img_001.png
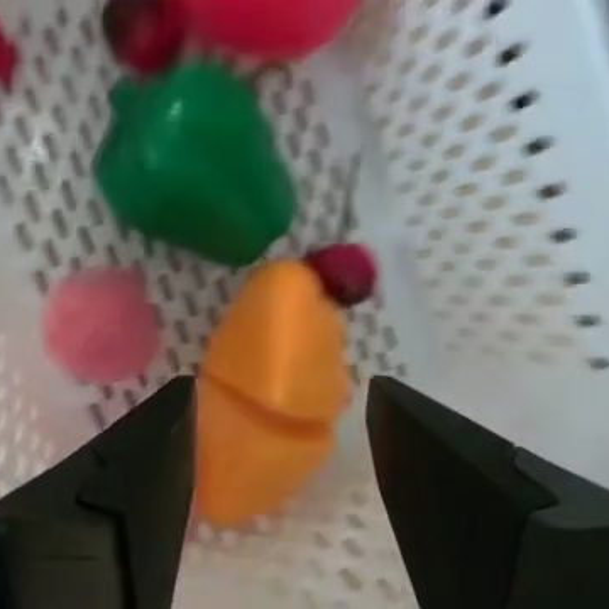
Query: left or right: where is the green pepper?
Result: Left.
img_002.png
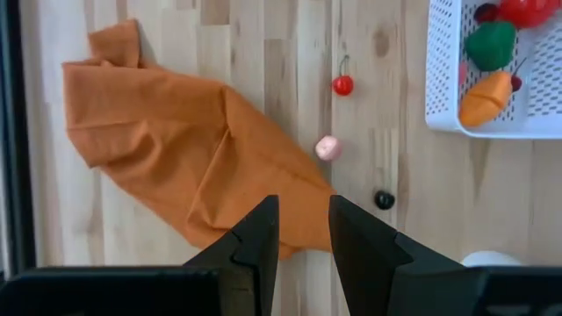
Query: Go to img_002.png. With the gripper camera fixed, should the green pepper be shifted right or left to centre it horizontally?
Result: Left.
